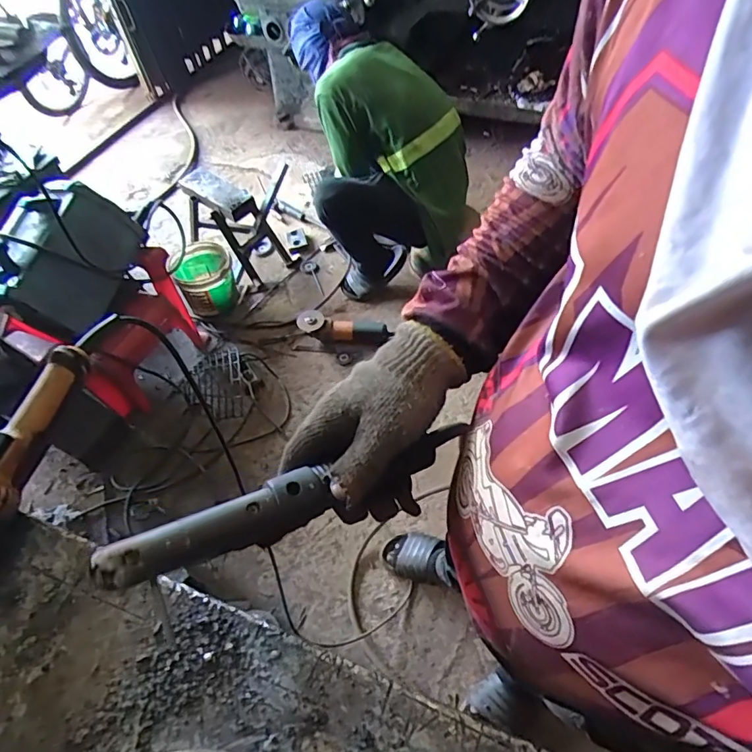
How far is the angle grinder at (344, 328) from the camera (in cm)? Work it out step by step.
Edges: (295, 320), (390, 338)
True size across the line of sight ~ 31.1 cm
Apparent size = sqrt((390 - 295)**2 + (338 - 320)**2) = 97 px
Focal length ~ 510 px
Distance from the camera = focal length * true size / apparent size = 510 * 31.1 / 97 = 163.5 cm
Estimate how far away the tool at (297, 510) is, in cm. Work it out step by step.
Edges: (94, 579), (467, 429)
True size across the line of sight ~ 27.2 cm
Apparent size = sqrt((467 - 94)**2 + (579 - 429)**2) = 402 px
Distance from the camera = focal length * true size / apparent size = 510 * 27.2 / 402 = 34.5 cm
